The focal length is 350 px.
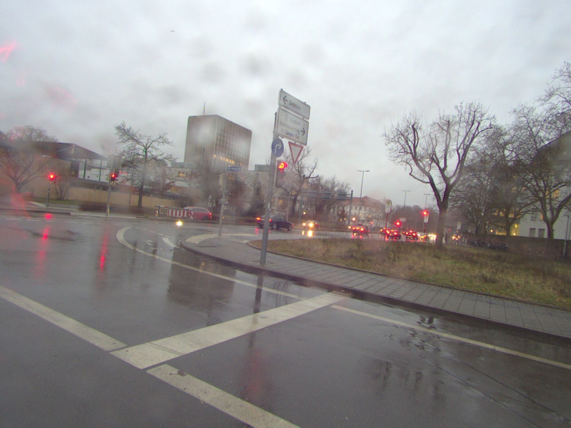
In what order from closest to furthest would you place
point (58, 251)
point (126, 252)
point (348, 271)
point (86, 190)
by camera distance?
point (58, 251), point (126, 252), point (348, 271), point (86, 190)

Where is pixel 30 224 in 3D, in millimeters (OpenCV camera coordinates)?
(-10277, 395, 13994)

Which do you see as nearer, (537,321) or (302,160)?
(537,321)

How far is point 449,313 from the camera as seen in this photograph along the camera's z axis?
7.54m

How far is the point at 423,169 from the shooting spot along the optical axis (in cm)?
2553

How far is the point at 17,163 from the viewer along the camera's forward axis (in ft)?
126

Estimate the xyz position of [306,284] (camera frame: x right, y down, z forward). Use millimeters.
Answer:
(542, 1769, 9215)

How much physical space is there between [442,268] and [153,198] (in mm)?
63657

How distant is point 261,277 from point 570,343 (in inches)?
259

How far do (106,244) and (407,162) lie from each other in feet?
77.3

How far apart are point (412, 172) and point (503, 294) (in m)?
16.6

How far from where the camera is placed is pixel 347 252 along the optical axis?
48.3 ft

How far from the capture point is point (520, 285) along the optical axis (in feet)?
36.0

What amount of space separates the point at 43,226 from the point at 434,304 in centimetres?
1438

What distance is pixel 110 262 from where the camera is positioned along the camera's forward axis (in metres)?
8.41

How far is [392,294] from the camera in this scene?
28.0 feet

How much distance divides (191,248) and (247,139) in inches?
179

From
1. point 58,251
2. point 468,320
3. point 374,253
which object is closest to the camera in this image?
point 468,320

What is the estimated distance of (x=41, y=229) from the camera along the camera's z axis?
509 inches

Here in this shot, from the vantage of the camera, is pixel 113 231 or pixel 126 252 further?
pixel 113 231

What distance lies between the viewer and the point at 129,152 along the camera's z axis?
176ft

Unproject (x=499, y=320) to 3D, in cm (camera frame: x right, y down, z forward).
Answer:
(438, 210, 726)

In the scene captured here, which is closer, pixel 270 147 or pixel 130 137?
pixel 270 147
